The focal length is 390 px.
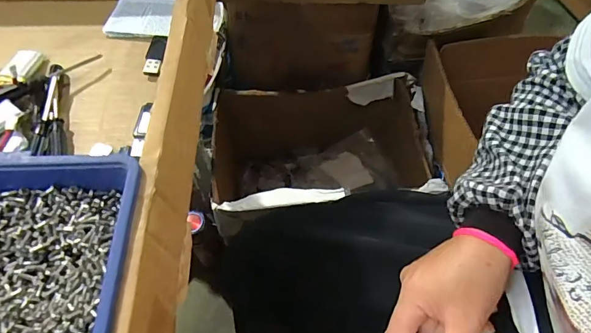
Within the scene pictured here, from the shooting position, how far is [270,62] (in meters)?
0.862

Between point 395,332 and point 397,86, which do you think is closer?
point 395,332

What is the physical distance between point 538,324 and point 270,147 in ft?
2.557

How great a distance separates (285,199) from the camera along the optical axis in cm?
69.7

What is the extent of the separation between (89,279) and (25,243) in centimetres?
4.5

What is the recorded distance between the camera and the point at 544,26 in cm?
139.9

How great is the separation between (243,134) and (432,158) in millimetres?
445

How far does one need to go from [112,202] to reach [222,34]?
0.639 meters

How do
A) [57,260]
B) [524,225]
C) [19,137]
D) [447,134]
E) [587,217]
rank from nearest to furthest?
1. [587,217]
2. [57,260]
3. [524,225]
4. [19,137]
5. [447,134]

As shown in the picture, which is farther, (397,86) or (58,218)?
(397,86)

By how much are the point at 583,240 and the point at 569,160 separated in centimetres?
4.8

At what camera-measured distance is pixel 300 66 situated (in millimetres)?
876

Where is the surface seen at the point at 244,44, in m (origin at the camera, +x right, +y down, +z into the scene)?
(-0.104, -0.256, 0.819)

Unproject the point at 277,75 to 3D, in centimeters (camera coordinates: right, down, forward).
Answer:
(-3.8, -21.0, 89.7)

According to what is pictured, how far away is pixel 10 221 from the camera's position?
230 mm

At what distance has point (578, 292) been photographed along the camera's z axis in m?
0.215

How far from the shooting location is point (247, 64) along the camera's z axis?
2.860 feet

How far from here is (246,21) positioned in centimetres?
75.7

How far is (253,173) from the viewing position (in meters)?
0.978

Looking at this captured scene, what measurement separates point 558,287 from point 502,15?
0.627m

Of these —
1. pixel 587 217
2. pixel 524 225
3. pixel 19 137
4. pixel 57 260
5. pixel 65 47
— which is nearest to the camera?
pixel 587 217

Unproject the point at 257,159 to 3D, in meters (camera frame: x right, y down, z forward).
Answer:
(-0.099, -0.021, 1.054)

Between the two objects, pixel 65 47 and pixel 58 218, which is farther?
pixel 65 47
